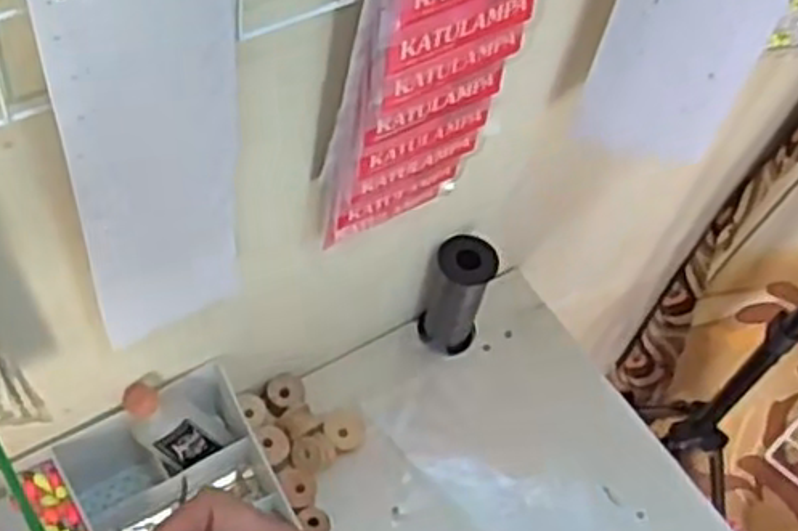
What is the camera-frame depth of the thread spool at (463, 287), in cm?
86.4
